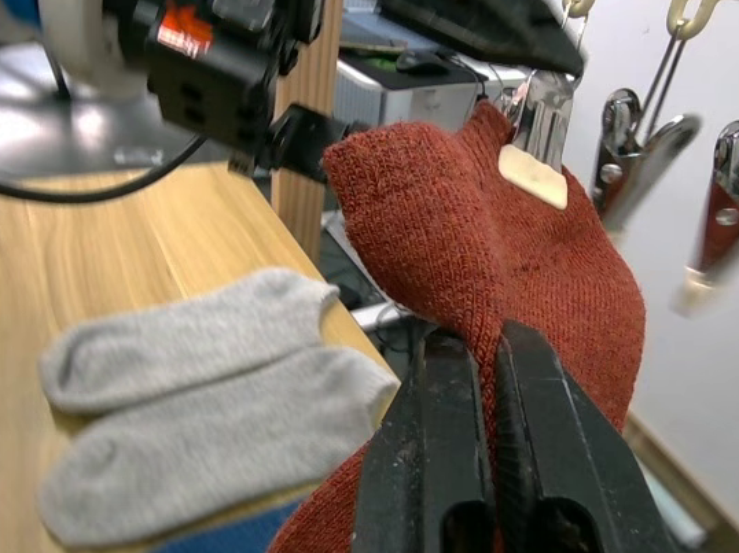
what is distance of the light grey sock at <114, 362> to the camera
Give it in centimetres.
about 31.9 cm

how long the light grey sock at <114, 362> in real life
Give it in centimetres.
about 18.7 cm

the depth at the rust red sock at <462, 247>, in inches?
about 3.6 in

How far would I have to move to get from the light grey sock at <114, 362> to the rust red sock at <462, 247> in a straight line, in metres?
about 0.304 m

